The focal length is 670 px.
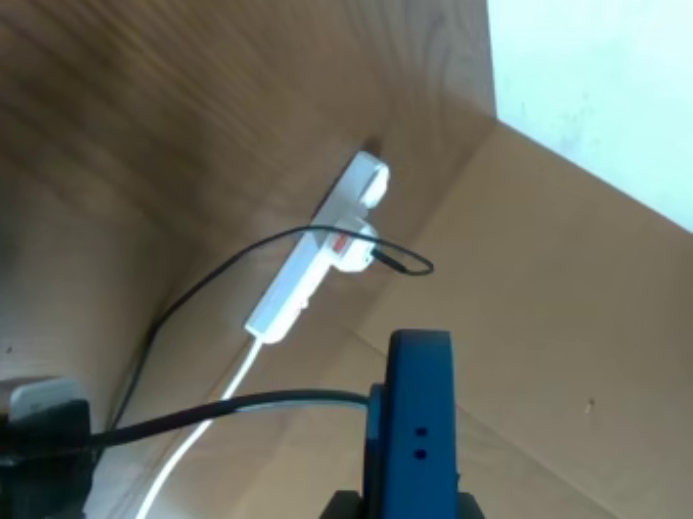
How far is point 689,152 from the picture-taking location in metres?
0.714

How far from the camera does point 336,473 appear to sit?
1.017 metres

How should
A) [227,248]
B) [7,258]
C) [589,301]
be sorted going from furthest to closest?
[589,301] → [227,248] → [7,258]

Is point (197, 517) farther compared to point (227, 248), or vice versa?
point (197, 517)

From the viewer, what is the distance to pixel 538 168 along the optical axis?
1019 millimetres

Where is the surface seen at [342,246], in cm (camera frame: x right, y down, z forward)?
(-0.2, -1.2, 61.7)

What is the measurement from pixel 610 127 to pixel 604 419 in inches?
16.60

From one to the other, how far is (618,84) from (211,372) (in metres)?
0.506

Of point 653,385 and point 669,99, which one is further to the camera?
point 653,385

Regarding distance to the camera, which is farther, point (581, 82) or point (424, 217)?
point (424, 217)

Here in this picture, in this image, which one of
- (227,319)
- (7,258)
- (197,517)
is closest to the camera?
(7,258)

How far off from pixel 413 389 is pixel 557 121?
875 mm

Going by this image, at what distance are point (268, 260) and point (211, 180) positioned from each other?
165 millimetres

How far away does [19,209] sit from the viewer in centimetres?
32.5

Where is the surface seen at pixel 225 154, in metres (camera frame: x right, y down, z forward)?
(-0.077, -0.068, 0.446)

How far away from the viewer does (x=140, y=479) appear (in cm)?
64.3

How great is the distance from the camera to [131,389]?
52.1cm

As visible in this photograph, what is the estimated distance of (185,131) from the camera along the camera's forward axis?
0.397 m

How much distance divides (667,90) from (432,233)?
47.1 cm

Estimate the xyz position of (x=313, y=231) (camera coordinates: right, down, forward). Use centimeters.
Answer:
(-2.9, -2.5, 63.1)

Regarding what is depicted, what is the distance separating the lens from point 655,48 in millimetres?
568

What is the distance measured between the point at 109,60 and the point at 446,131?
591 millimetres

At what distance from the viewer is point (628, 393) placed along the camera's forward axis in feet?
3.033
